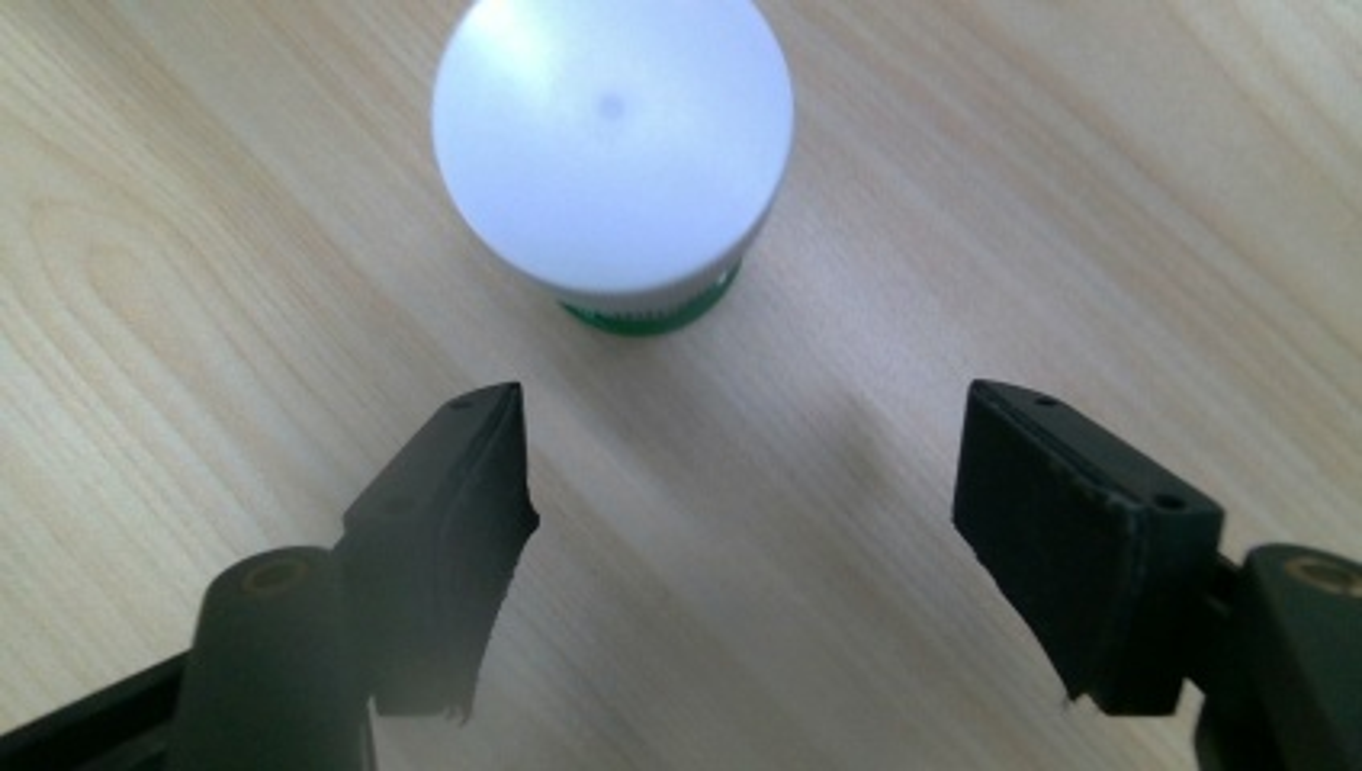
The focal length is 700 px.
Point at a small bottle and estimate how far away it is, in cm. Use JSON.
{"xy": [611, 117], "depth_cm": 7.8}
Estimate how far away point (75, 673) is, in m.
0.131
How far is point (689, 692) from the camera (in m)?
0.134
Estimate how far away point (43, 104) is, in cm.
13.4
